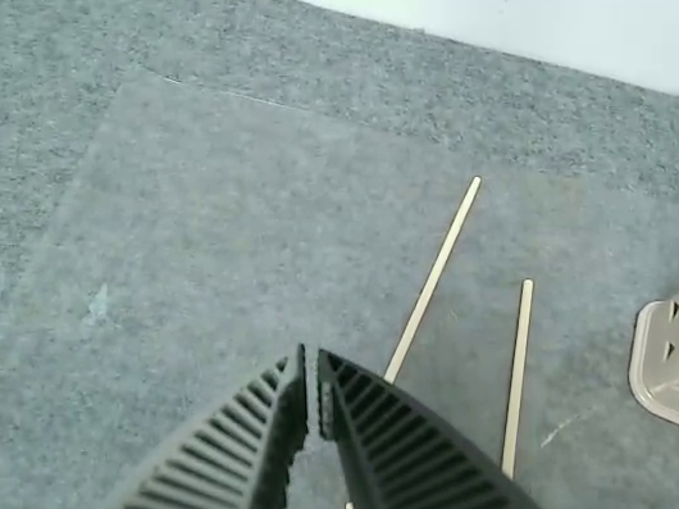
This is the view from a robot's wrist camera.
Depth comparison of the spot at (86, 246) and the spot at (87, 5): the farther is the spot at (87, 5).
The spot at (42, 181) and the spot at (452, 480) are 0.32 m apart.
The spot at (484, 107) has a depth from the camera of 0.42 m.
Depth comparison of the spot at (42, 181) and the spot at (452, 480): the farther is the spot at (42, 181).
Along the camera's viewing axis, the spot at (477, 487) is 0.08 m out.
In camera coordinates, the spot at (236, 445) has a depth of 0.10 m.
